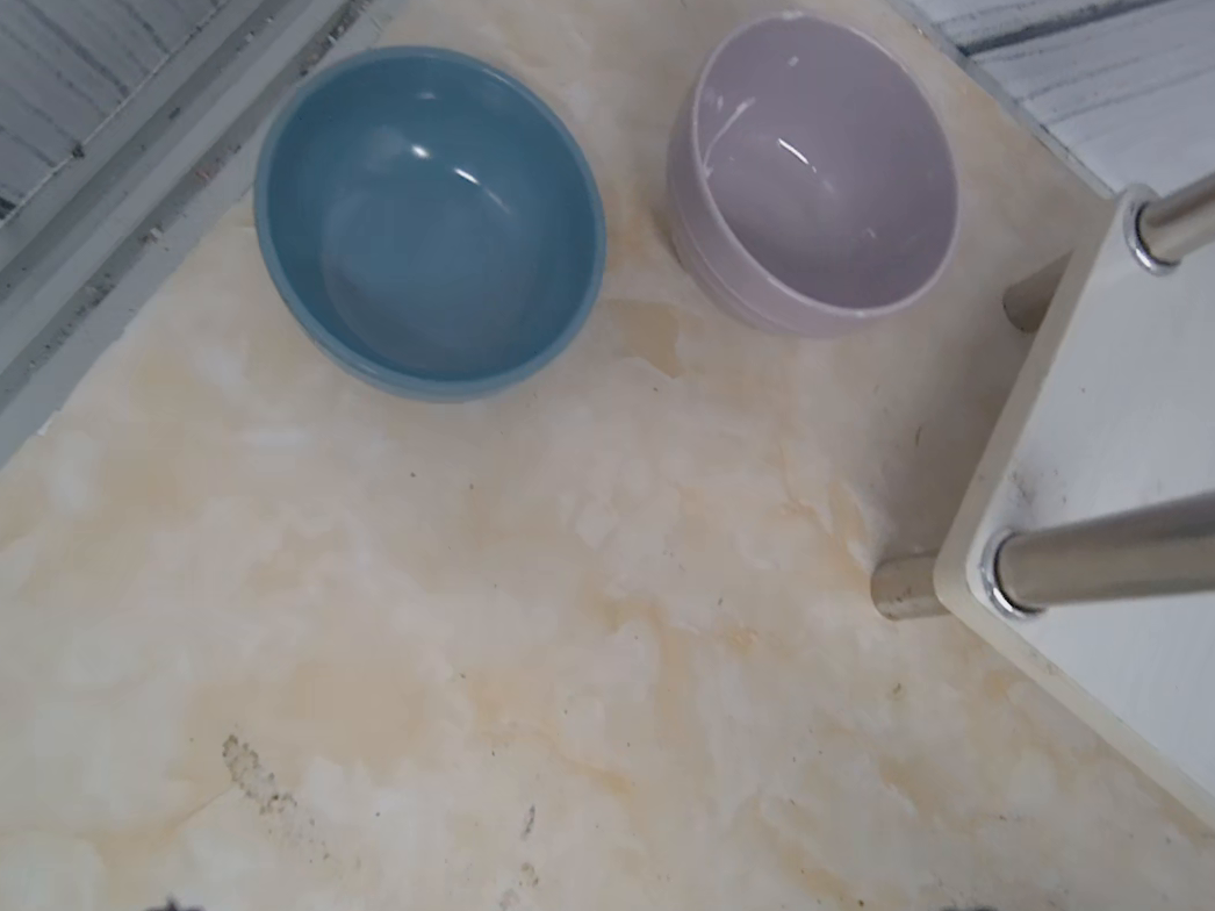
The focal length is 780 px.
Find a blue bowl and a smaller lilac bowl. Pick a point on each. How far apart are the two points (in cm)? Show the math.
Blue bowl: at (430, 214), depth ≈ 29.5 cm
Smaller lilac bowl: at (810, 156), depth ≈ 32.3 cm
Difference in the image plane ≈ 15.6 cm
Depth difference = 32.3 - 29.5 = 2.8 cm
Distance = √(difference in the image plane² + depth difference²) = √(15.6² + 2.8²) = 15.8 cm
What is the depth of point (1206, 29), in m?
0.358
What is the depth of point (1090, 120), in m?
0.410
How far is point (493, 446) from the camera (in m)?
0.293
